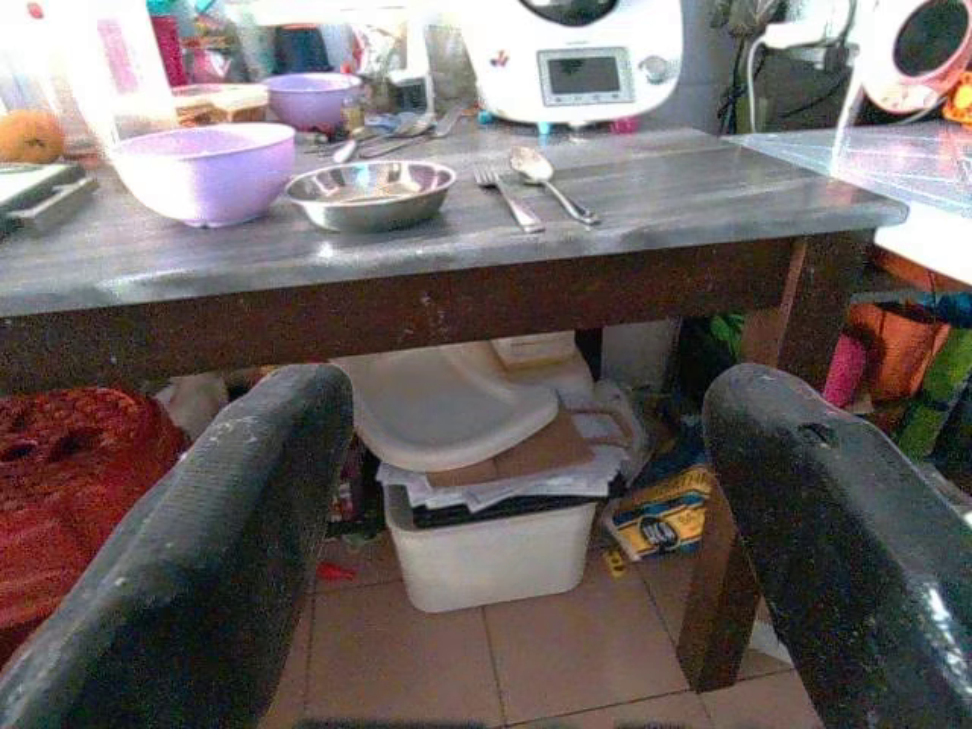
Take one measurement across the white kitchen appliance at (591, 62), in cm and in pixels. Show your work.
Physical size ~ 26.9 cm
Opposite edges: (473, 62), (681, 62)
Apparent size = 681 - 473 = 208 px
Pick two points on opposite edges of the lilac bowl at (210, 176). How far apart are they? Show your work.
Physical size ~ 12.4 cm
Opposite edges: (127, 186), (294, 167)
Apparent size = sqrt((294 - 127)**2 + (186 - 167)**2) = 168 px
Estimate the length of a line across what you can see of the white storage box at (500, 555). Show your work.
Physical size ~ 30.9 cm
Opposite edges: (395, 547), (584, 563)
Apparent size = sqrt((584 - 395)**2 + (563 - 547)**2) = 190 px
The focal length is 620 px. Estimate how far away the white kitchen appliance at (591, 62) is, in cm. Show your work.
Distance from the camera = focal length * physical size / apparent size = 620 * 26.9 / 208 = 80.2 cm
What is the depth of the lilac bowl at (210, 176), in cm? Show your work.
Distance from the camera = focal length * physical size / apparent size = 620 * 12.4 / 168 = 45.8 cm
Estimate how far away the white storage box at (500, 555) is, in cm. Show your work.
Distance from the camera = focal length * physical size / apparent size = 620 * 30.9 / 190 = 100.8 cm
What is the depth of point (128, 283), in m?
0.408
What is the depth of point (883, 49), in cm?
71.7
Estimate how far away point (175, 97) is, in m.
0.704
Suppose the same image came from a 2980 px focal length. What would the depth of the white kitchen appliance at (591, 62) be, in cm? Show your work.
Distance from the camera = focal length * physical size / apparent size = 2980 * 26.9 / 208 = 385.4 cm
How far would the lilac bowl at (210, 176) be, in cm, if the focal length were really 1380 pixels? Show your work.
Distance from the camera = focal length * physical size / apparent size = 1380 * 12.4 / 168 = 101.9 cm
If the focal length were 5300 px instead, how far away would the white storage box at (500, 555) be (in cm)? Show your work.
Distance from the camera = focal length * physical size / apparent size = 5300 * 30.9 / 190 = 861.9 cm
